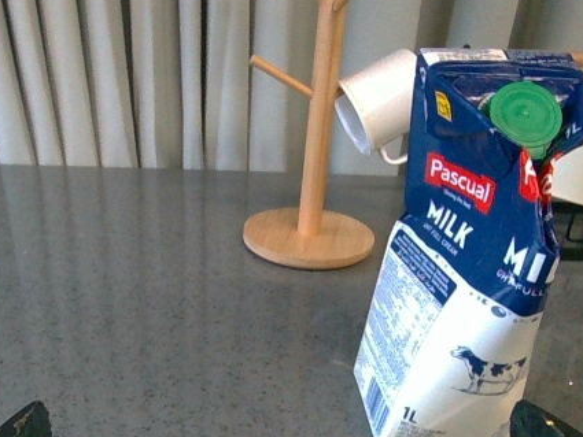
**Advising a photographer using on-camera flash on two matching objects: which risks being overexposed, the wooden mug tree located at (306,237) or the green cap located at (526,111)?
A. the wooden mug tree B. the green cap**
B

**In the camera's view, should the gripper head left or right to get from the wooden mug tree to the green cap located at (526,111)?
A. left B. right**
B

**Is the green cap located at (526,111) lost if only the right half of the frame is kept?
A. yes B. no**
B

**Is it correct to say that the green cap located at (526,111) sits nearer to the camera than the wooden mug tree?
A. yes B. no**
A

